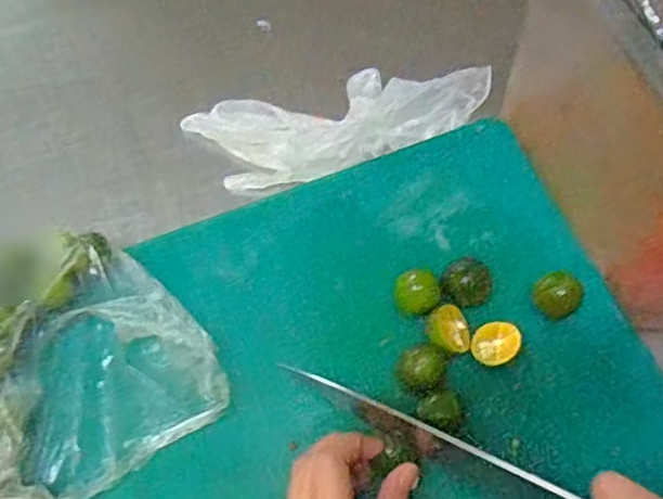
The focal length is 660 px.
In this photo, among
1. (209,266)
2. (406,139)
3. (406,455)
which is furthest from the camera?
(406,139)

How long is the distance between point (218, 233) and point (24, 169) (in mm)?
155

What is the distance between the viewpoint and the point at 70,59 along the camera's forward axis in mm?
509

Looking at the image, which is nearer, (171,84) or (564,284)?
(564,284)

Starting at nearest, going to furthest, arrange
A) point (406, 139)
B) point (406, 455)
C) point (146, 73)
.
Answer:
point (406, 455), point (406, 139), point (146, 73)

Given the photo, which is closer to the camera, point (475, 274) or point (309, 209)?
point (475, 274)

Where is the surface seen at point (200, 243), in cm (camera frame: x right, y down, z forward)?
(-8.2, -0.4, 41.8)

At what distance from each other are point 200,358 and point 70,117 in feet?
0.761

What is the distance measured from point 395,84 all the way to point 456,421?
0.219m

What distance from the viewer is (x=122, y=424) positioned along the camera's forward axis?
1.212 ft

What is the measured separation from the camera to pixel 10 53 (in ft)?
1.660

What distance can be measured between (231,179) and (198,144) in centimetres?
4.3

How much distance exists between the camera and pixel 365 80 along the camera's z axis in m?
0.486

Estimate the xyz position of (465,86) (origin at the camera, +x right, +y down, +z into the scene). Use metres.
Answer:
(0.092, -0.112, 0.455)

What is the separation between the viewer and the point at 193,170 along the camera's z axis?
1.536ft

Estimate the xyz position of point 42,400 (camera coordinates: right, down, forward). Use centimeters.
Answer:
(-16.1, 8.4, 37.1)

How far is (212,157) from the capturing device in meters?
0.472

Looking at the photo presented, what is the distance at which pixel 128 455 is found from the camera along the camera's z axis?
359 millimetres

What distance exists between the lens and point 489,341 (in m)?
0.377

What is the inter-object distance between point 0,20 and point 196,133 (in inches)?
7.67

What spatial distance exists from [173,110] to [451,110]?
203 millimetres

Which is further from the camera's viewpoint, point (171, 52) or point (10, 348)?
point (171, 52)

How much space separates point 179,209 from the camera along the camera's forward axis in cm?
45.0
